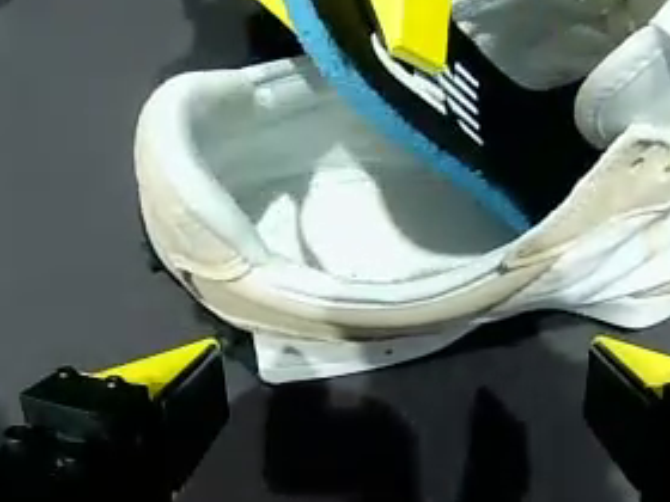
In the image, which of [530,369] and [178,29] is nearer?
[530,369]

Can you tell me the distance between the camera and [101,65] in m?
0.260

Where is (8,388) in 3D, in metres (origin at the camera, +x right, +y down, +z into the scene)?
(-0.161, 0.073, 0.206)

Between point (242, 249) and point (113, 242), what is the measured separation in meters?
0.141

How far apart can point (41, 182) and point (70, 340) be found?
87 millimetres

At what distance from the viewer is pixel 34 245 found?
0.746 ft

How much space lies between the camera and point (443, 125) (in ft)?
0.339

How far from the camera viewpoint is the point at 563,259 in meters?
0.117

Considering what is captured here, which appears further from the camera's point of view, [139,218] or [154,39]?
[154,39]

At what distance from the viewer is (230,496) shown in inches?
7.36

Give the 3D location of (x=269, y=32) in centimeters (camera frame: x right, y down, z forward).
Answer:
(-3.8, -11.7, 25.6)

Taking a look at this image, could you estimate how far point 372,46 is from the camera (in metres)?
0.090

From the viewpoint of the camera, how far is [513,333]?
198mm

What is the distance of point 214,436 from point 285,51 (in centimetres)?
20.2

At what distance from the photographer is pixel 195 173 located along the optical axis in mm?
101

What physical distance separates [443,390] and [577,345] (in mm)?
60

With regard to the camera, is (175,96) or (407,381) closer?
(175,96)
